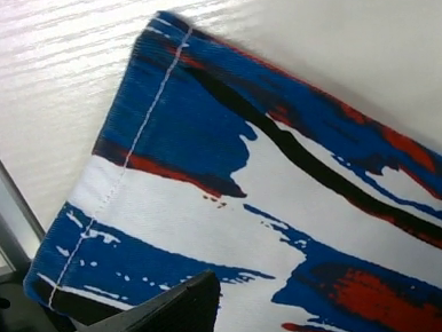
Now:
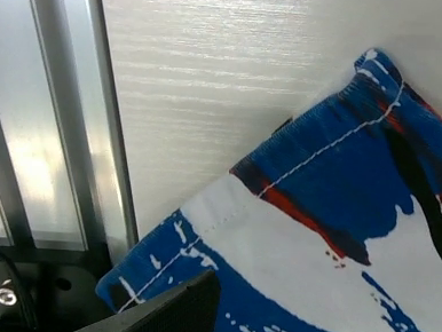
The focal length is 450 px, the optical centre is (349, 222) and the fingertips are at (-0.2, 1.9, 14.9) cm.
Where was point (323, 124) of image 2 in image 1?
[139, 83]
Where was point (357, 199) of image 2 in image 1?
[204, 141]
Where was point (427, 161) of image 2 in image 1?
[238, 86]
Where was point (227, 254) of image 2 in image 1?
[122, 226]
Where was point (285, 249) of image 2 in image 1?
[168, 205]
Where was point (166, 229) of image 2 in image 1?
[62, 221]
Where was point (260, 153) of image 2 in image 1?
[107, 128]
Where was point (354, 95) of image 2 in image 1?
[144, 48]
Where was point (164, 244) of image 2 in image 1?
[65, 234]
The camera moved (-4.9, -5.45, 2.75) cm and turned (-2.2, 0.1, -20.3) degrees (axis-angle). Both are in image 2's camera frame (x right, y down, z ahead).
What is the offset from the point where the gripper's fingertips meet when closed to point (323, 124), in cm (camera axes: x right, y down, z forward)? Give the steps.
Same point in image 1: (139, 83)
Lens distortion: small
Corrected for the turn = (139, 83) rotated by (2.2, -0.1, 20.3) degrees = (200, -2)
Parallax in y = -2 − 124 = -126 px
Pixels from centre = -2 − 222 = -224 px
Depth = (focal length × move down − pixels from centre × move ahead) ÷ parallax = (450 × (-5.45) − (-224) × 2.75) ÷ (-126) = (-2452.5 − (-616)) ÷ (-126) = -1836.5 ÷ (-126) = 14.6 cm
Right of the camera = (x − centre x) × depth ÷ focal length = (323 − 349) × 14.6 ÷ 450 = -0.8 cm
Down from the camera = (y − centre y) × depth ÷ focal length = (124 − 222) × 14.6 ÷ 450 = -3.2 cm
Offset = (right, down, depth) − fingertips = (-0.8, -3.2, 14.6) − (-0.2, 1.9, 14.9) = (-0.6, -5.1, -0.3) cm
Between the fingers? no
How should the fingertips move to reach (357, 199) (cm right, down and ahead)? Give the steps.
Same point in image 1: (204, 141)
Lens distortion: small
Corrected for the turn = (204, 141) rotated by (2.2, -0.1, 20.3) degrees = (242, 77)
Parallax in y = 77 − 199 = -122 px
Pixels from centre = 77 − 222 = -145 px
Depth = (focal length × move down − pixels from centre × move ahead) ÷ parallax = (450 × (-5.45) − (-145) × 2.75) ÷ (-122) = (-2452.5 − (-398.75)) ÷ (-122) = -2053.75 ÷ (-122) = 16.8 cm
Right of the camera = (x − centre x) × depth ÷ focal length = (357 − 349) × 16.8 ÷ 450 = 0.3 cm
Down from the camera = (y − centre y) × depth ÷ focal length = (199 − 222) × 16.8 ÷ 450 = -0.9 cm
Offset = (right, down, depth) − fingertips = (0.3, -0.9, 16.8) − (-0.2, 1.9, 14.9) = (0.5, -2.8, 1.9) cm
Between the fingers? no
